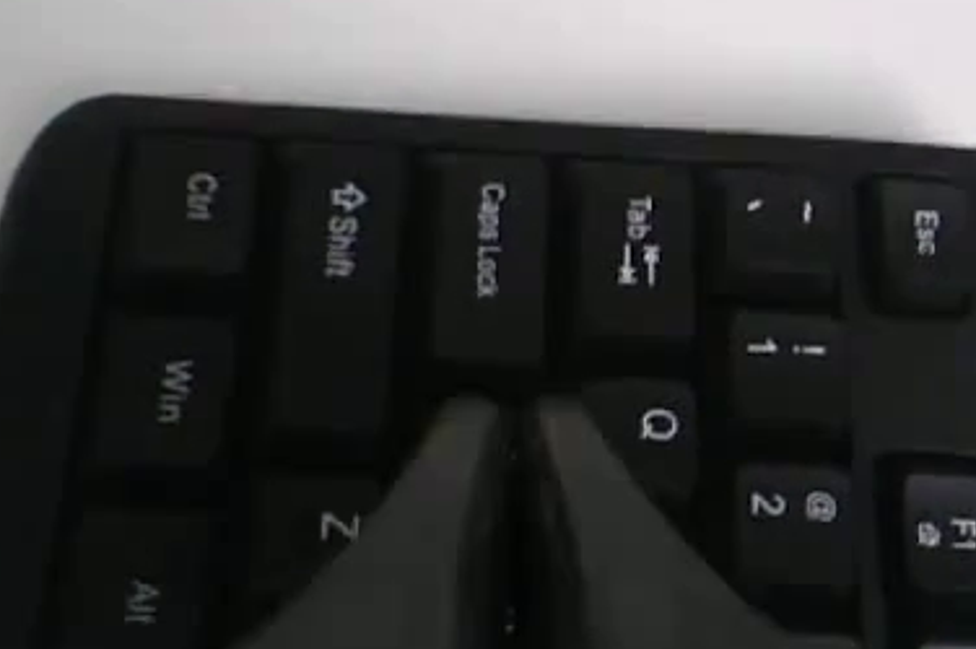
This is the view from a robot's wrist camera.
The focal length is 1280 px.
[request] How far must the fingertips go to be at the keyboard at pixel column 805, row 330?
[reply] 5.8 cm
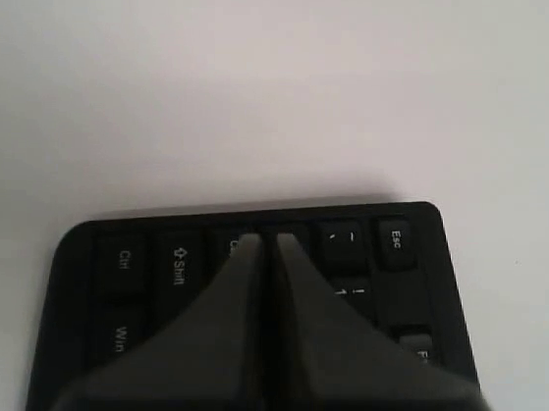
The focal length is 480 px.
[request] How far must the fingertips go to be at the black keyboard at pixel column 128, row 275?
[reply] 6.2 cm
